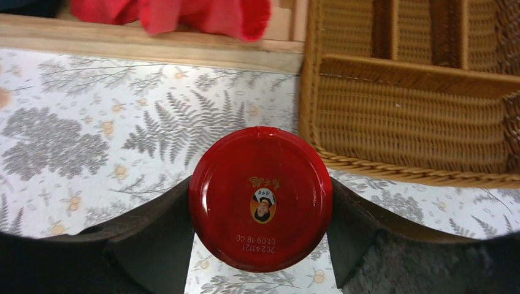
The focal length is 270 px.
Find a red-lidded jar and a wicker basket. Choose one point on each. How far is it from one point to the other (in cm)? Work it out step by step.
Red-lidded jar: pixel (260, 185), depth ≈ 11.8 cm
Wicker basket: pixel (406, 122), depth ≈ 34.2 cm
Offset in the image plane ≈ 19.4 cm
Depth offset = 34.2 - 11.8 = 22.4 cm
Straight-line distance = √(offset in the image plane² + depth offset²) = √(19.4² + 22.4²) = 29.6 cm
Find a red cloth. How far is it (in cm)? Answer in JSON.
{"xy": [235, 18], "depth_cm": 19.8}
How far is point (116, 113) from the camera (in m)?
0.331
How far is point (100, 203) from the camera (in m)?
0.309
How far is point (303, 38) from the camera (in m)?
0.303
